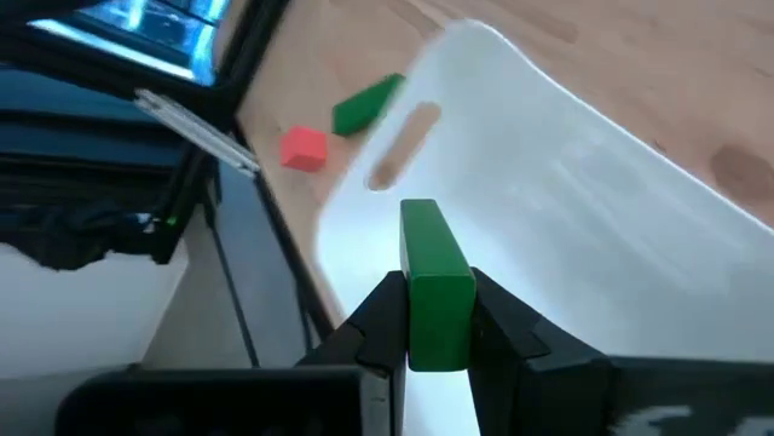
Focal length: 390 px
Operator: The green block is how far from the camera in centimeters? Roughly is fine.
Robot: 8 cm
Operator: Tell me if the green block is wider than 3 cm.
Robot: no
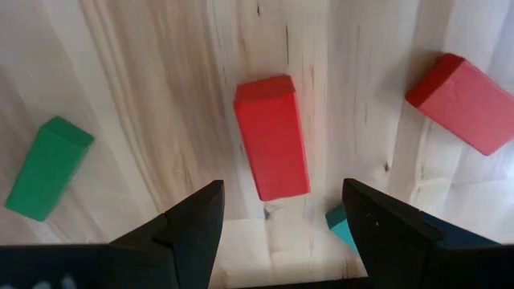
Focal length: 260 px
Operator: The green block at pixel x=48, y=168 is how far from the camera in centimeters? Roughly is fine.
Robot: 16 cm
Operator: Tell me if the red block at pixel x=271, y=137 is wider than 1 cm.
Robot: yes
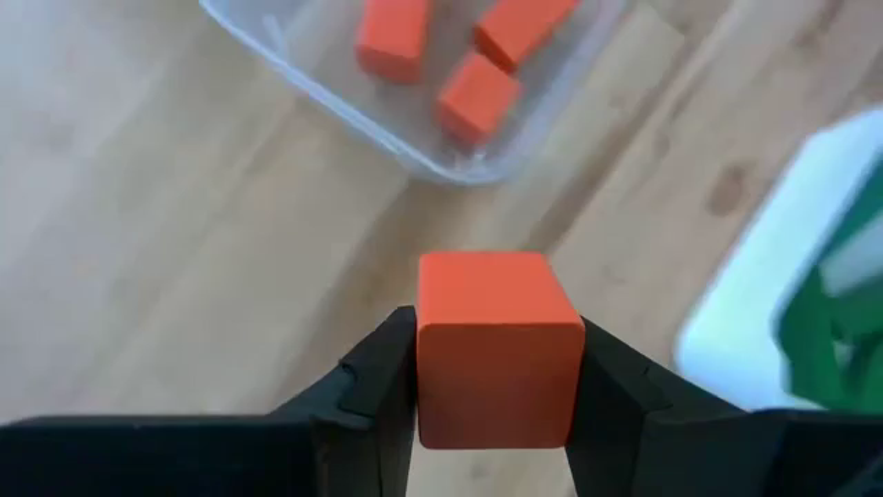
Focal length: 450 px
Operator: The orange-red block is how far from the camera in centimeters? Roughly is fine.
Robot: 8 cm
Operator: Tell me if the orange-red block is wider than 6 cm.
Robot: no
